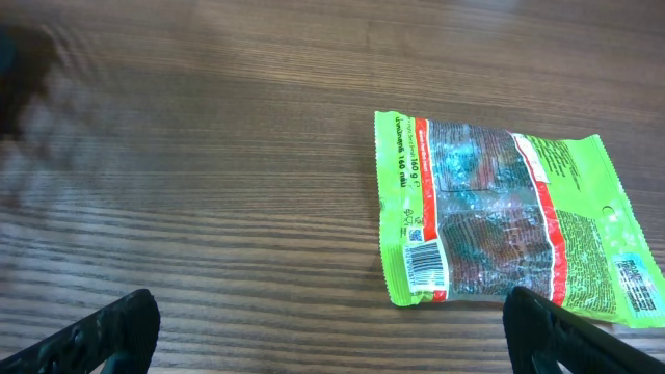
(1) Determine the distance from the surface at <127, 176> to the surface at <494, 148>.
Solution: 24.8 cm.
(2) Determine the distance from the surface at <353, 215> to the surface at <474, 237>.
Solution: 7.6 cm.
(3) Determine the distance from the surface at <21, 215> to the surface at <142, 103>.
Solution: 10.2 cm.
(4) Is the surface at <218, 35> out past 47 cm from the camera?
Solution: No.
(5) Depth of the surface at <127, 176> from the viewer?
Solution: 21.4 cm.
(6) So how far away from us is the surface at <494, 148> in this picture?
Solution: 23.8 cm.
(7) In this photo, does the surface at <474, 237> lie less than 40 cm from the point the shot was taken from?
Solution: Yes.
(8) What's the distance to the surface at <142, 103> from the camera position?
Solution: 24.4 cm.
